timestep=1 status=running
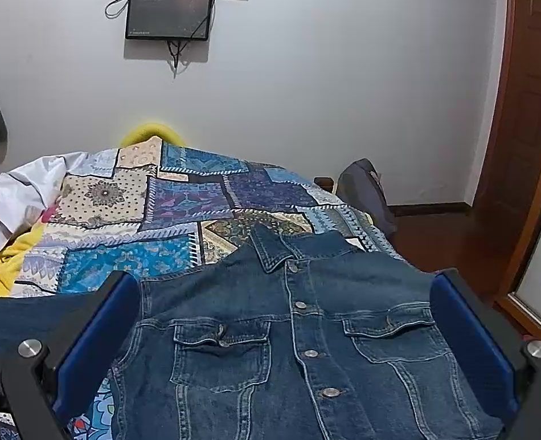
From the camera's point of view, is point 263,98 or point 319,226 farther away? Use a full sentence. Of point 319,226 and point 263,98, the one with the larger depth is point 263,98.
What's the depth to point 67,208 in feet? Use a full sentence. Along the camera's viewing axis, point 67,208 is 2.4 feet out.
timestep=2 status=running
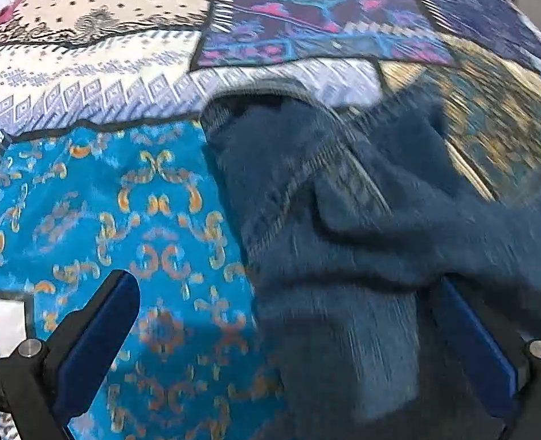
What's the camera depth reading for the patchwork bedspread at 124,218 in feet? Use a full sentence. The patchwork bedspread at 124,218 has a depth from the camera of 0.7 feet.
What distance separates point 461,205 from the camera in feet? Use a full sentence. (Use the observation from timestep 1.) Along the camera's viewing axis, point 461,205 is 7.7 feet out.
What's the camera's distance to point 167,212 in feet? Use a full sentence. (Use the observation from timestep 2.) From the lens, point 167,212 is about 0.7 feet away.
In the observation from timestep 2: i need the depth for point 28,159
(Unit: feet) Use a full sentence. The distance between the lens and point 28,159 is 0.6 feet.
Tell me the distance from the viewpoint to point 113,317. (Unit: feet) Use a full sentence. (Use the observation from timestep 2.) The estimated depth of point 113,317 from the camera is 0.3 feet.
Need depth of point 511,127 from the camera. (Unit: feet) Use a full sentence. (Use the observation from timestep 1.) The scene depth at point 511,127 is 6.0 feet.
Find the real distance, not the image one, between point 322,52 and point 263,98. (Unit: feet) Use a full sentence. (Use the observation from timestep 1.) Going straight from point 322,52 to point 263,98 covers 1.3 feet.
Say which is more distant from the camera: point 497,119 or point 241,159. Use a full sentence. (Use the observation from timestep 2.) Between point 497,119 and point 241,159, the greater distance from the camera belongs to point 497,119.
